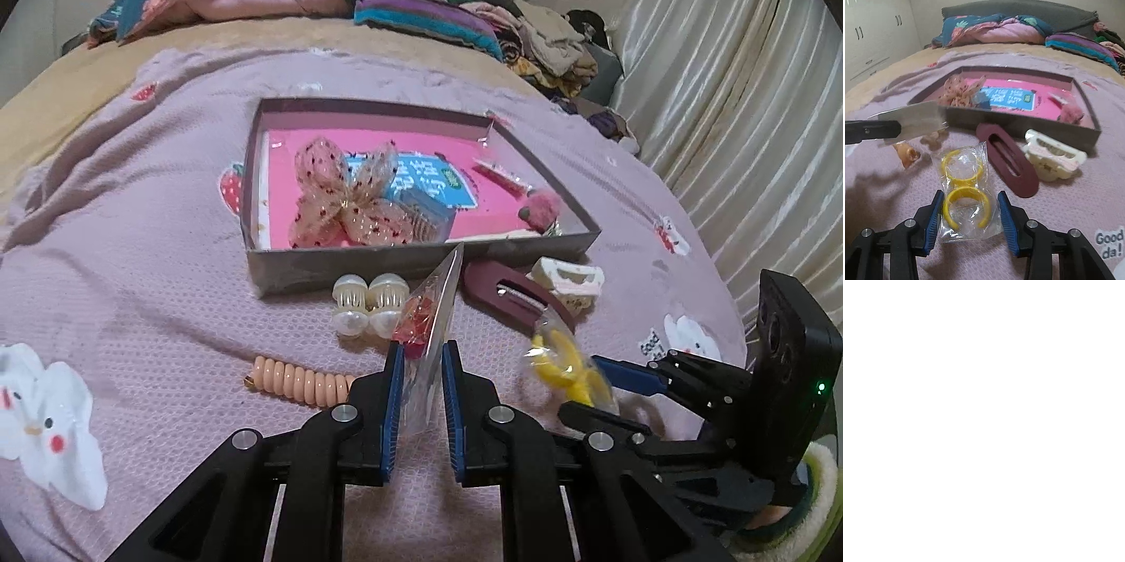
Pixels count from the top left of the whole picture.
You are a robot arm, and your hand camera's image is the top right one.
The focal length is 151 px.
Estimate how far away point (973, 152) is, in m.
0.14
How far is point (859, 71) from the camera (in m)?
1.44
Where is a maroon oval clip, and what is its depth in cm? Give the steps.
Pixel: (1006, 158)
Edge pixels: (994, 169), (1020, 149)
Span in pixels = √((1020 - 994)² + (169 - 149)²) = 33 px
Actual span ≈ 3.7 cm
Depth = focal length × actual span / span in pixels = 151 × 3.7 / 33 = 16.9 cm
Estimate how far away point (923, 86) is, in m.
0.38
